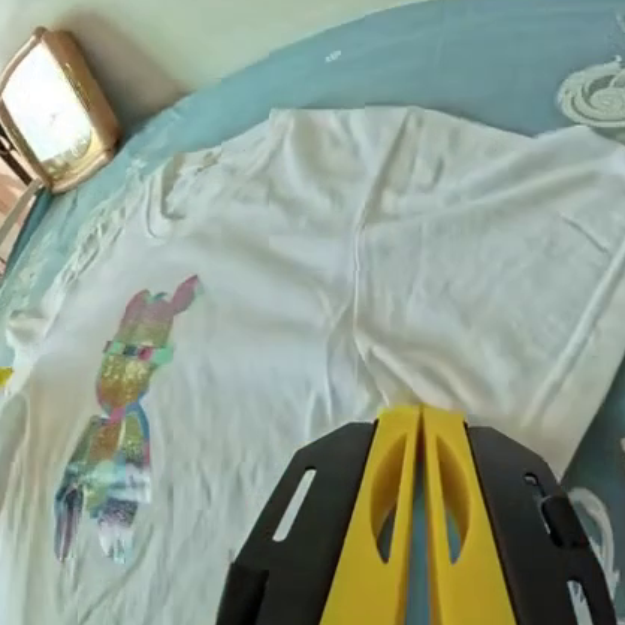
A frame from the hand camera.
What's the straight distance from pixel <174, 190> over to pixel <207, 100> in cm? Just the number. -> 32.8
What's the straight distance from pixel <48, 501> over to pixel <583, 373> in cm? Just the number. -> 49.8
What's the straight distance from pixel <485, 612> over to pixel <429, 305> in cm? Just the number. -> 20.3
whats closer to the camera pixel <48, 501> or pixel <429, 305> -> pixel <429, 305>
